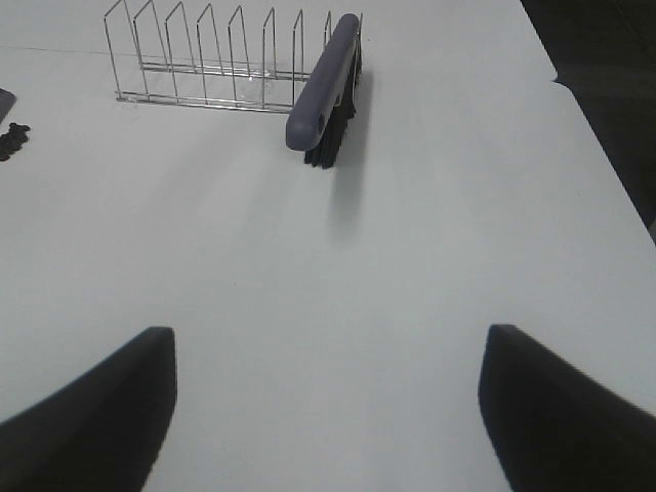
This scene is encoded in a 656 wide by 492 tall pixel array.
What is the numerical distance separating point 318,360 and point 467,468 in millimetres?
129

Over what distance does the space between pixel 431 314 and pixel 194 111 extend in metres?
0.392

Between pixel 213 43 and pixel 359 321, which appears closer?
pixel 359 321

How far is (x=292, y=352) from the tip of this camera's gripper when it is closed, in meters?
0.295

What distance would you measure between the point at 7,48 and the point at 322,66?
0.510 m

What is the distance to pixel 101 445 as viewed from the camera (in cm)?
8.5

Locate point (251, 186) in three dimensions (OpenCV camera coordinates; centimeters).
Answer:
(-8.2, -4.5, 54.5)

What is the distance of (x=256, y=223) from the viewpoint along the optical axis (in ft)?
1.654

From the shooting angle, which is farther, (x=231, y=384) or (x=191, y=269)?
(x=191, y=269)

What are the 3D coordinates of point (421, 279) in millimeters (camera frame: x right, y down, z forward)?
(84, 46, 462)

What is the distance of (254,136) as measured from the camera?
0.608 metres

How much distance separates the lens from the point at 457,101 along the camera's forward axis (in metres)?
0.678

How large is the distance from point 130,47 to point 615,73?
2312mm

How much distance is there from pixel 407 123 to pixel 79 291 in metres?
0.413

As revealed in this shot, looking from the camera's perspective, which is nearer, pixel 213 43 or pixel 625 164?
pixel 213 43

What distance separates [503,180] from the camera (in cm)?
56.5

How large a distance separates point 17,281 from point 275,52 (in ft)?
1.520

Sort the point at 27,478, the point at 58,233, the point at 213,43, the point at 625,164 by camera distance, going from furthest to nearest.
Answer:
the point at 625,164, the point at 213,43, the point at 58,233, the point at 27,478

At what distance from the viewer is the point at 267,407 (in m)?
0.373

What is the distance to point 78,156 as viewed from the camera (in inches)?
22.25

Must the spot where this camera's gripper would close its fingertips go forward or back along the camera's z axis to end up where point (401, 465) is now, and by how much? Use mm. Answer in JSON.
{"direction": "forward", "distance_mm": 228}

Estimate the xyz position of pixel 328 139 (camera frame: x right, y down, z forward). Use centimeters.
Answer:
(0.0, -9.9, 57.4)

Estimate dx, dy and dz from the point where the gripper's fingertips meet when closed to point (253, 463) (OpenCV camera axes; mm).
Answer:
(-50, 127, 226)

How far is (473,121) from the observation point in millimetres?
646

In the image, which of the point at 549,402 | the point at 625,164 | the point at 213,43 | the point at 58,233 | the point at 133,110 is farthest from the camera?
the point at 625,164

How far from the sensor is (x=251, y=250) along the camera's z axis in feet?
1.571

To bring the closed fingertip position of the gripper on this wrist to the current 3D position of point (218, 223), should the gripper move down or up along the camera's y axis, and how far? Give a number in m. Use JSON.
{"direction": "up", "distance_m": 0.035}
